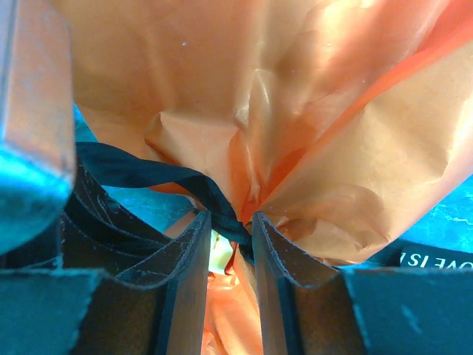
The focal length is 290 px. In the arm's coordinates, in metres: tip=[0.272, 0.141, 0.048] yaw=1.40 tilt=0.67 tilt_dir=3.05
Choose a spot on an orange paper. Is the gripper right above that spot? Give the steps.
Orange paper: pixel (324, 111)
Going straight down, the gripper lands at: (231, 218)
Error right in the image ≈ 0.045 m
Error up in the image ≈ 0.053 m
Image right, in the arm's axes = (cos(yaw), sin(yaw)) = (cos(1.40), sin(1.40)) = (0.170, 0.985)
Image up, in the arm's axes = (-sin(yaw), cos(yaw)) = (-0.985, 0.170)
Move = error right · image right + error up · image up = 0.045 · (0.170, 0.985) + 0.053 · (-0.985, 0.170) = (-0.045, 0.053) m
New position = tip + move = (0.272, 0.141) + (-0.045, 0.053) = (0.227, 0.194) m
Length of the move = √((-0.045)² + 0.053²) = 0.070 m
Lined up (within 0.02 m)? 0.070 ≥ 0.02, so no
